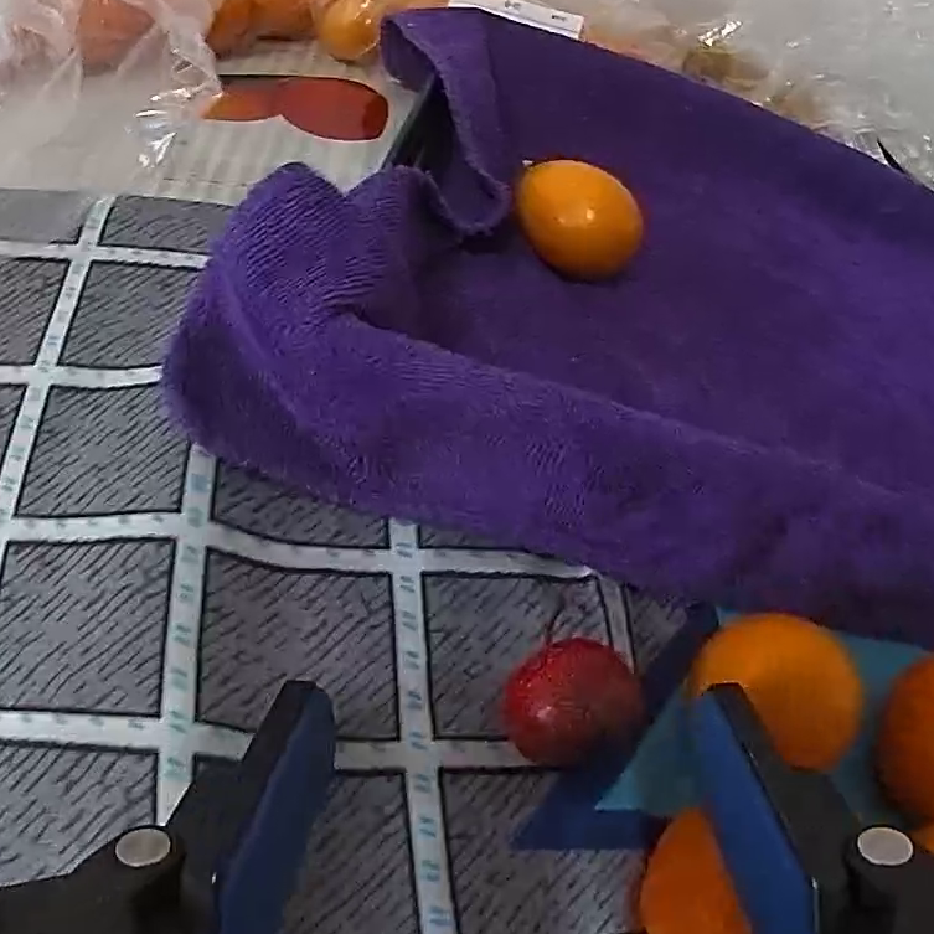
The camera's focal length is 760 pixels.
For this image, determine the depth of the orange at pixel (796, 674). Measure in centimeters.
About 12.7 centimeters
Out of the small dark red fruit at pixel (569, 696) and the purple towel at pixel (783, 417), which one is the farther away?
The purple towel
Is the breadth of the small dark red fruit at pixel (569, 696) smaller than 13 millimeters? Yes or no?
No
